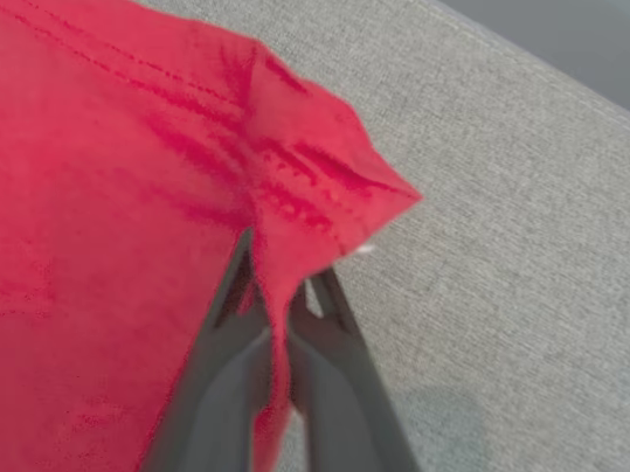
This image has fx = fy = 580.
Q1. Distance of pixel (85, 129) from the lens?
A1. Depth: 6.4 in.

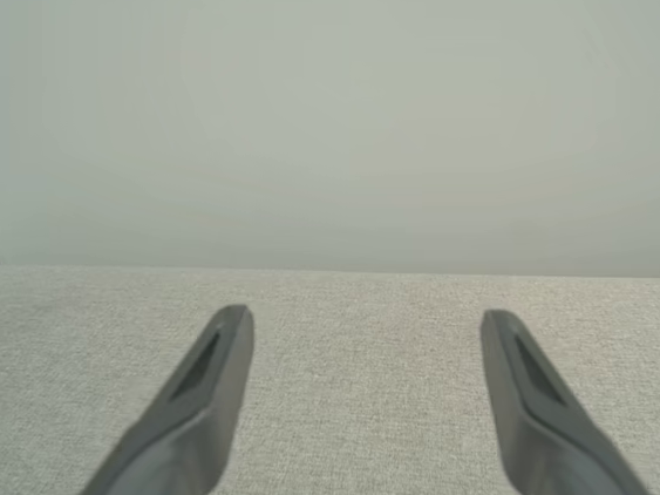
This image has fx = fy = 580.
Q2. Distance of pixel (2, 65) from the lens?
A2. Depth: 27.7 in.

